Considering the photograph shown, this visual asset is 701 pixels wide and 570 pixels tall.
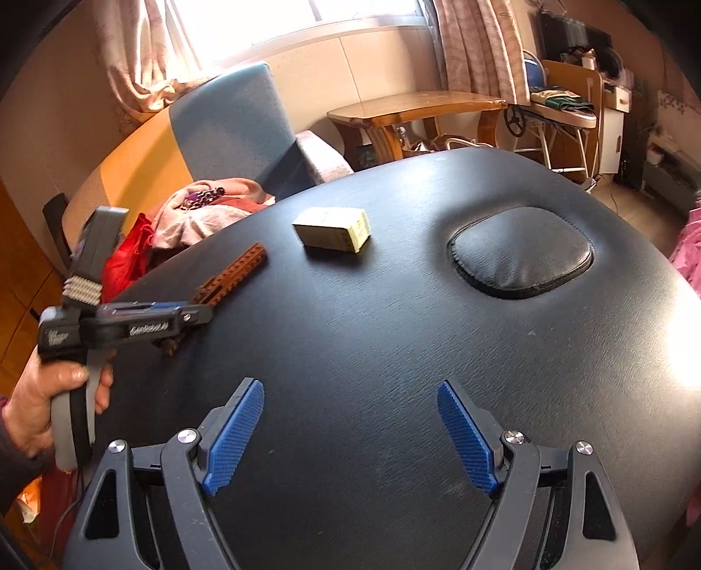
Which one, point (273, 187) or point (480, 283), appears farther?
point (273, 187)

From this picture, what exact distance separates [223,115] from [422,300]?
0.910 metres

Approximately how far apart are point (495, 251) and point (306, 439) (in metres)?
0.216

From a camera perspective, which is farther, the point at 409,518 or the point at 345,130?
the point at 345,130

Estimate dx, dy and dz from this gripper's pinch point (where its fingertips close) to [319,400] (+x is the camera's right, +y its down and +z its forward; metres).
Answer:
(-0.021, 0.025, 0.040)

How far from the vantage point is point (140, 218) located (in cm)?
66.4

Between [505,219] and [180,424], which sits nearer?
[180,424]

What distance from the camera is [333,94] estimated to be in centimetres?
92.4

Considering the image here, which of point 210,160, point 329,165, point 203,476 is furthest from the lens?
point 210,160

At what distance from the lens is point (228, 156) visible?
733 mm

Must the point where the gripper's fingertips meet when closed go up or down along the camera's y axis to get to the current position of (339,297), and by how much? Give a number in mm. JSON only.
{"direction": "up", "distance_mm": 45}

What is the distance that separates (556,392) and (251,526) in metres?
0.206

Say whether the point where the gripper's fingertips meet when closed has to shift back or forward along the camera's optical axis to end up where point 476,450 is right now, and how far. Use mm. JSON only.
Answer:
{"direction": "back", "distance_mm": 59}

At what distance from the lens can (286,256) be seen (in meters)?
0.288

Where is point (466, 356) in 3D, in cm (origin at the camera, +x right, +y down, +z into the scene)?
(7.6, 3.2, 16.2)

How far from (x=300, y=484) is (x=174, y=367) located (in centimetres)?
17.9

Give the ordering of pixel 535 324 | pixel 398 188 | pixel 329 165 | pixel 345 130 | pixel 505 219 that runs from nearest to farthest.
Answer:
pixel 535 324
pixel 505 219
pixel 398 188
pixel 329 165
pixel 345 130

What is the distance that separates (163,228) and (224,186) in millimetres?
224

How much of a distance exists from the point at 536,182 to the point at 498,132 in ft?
4.080

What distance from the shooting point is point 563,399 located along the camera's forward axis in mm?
120

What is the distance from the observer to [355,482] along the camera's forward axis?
0.128 m

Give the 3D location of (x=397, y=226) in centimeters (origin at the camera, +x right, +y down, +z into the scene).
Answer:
(5.0, -8.5, 27.2)

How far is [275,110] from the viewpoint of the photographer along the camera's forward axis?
690mm

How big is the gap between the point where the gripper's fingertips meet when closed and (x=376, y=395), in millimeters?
40

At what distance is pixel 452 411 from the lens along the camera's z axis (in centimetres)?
9.4

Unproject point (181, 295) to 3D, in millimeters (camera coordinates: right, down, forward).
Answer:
(-221, -16, 306)

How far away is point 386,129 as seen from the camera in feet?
2.048
